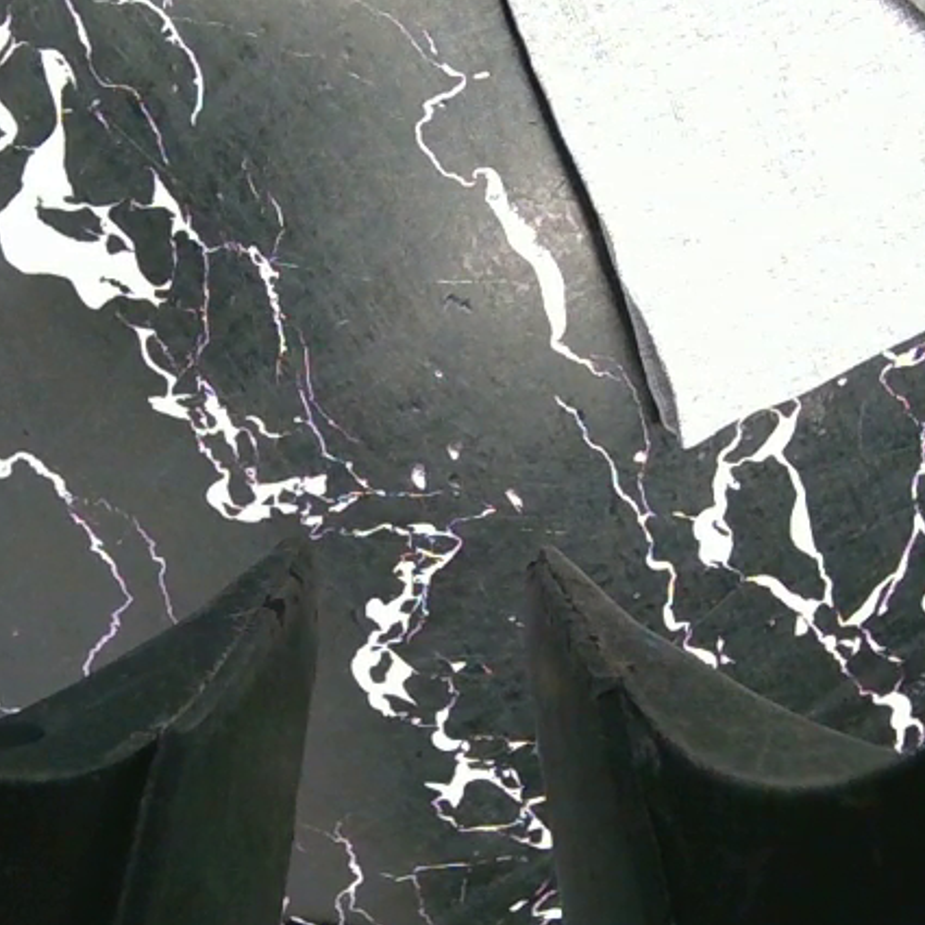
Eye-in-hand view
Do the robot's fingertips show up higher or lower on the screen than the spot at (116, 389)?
lower
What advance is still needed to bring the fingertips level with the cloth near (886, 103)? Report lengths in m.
0.132 meters
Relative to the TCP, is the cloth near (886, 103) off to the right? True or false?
true
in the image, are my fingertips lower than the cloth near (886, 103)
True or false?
true
